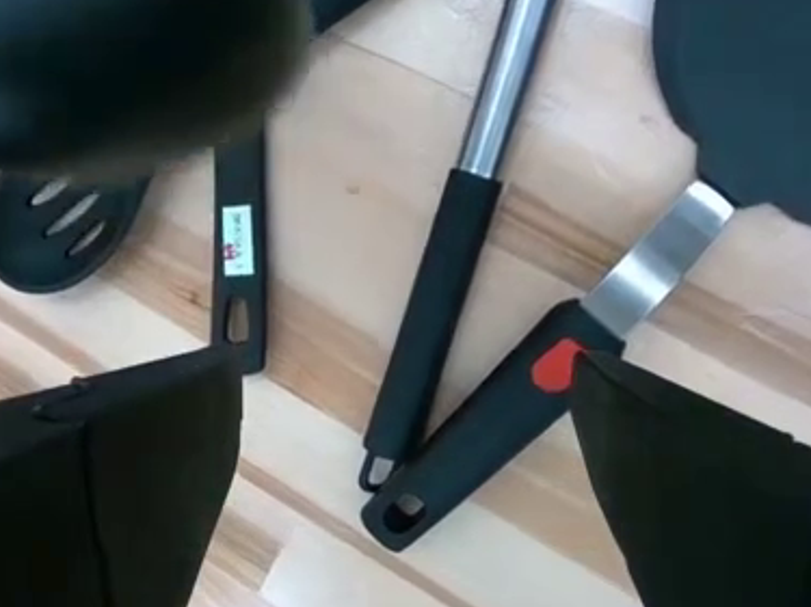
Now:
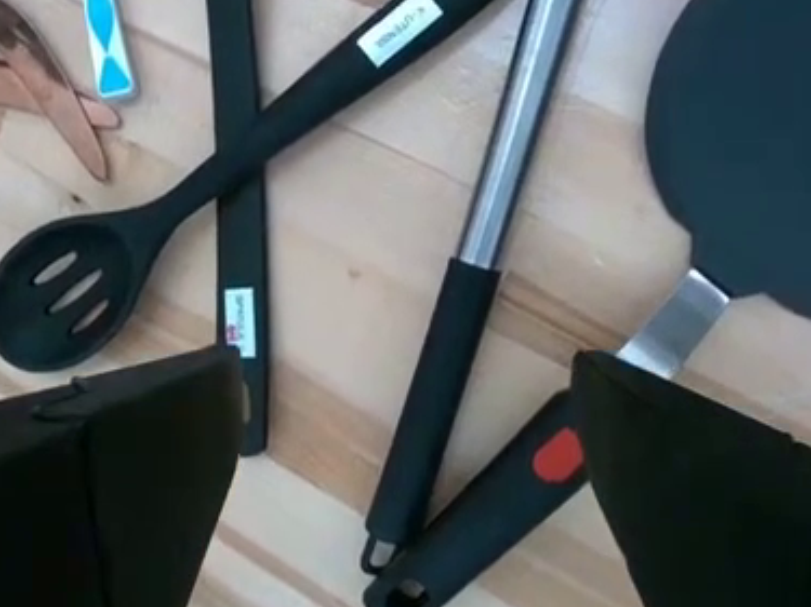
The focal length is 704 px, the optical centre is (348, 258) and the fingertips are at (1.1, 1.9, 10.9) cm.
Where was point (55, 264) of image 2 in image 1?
[51, 185]
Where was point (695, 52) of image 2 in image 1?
out of view
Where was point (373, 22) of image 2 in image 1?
out of view
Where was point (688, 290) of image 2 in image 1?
[691, 203]
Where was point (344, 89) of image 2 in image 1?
out of view
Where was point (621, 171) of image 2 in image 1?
[627, 78]
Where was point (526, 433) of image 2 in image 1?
[524, 347]
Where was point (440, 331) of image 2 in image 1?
[438, 248]
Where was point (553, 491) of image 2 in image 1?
[549, 403]
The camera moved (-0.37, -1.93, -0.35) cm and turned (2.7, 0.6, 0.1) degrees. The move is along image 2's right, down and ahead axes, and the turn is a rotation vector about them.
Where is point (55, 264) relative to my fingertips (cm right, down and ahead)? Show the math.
Same point in image 1: (51, 185)
Lens distortion: small
Corrected for the turn = (51, 185) rotated by (-2.7, -0.6, -0.1) degrees = (43, 219)
Disparity in y = 219 - 264 = -45 px
Pixels from centre = 219 - 258 = -39 px
Depth = (focal length · move down - pixels from centre · move ahead) / disparity = (704 · (-1.93) - (-39) · (-0.35)) / (-45) = (-1358.72 - 13.65) / (-45) = -1372.37 / (-45) = 30.5 cm
Right of the camera ≈ -12.8 cm
Down from the camera ≈ 0.3 cm
Offset = (right, down, depth) - fingertips = (-12.8, 0.3, 30.5) - (1.1, 1.9, 10.9) = (-13.9, -1.6, 19.6) cm
Between the fingers? no
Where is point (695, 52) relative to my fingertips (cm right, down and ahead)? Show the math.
Same point in image 1: out of view, so can't triangulate
Depth by eye ≈ 22.0 cm
Right of the camera = (x - centre x) · depth / focal length = (695 - 348) · 22.0 / 704 = 10.8 cm
Down from the camera = (y - centre y) · depth / focal length = (52 - 258) · 22.0 / 704 = -6.4 cm
Offset = (right, down, depth) - fingertips = (10.8, -6.4, 22.0) - (1.1, 1.9, 10.9) = (9.7, -8.3, 11.1) cm
Between the fingers? no
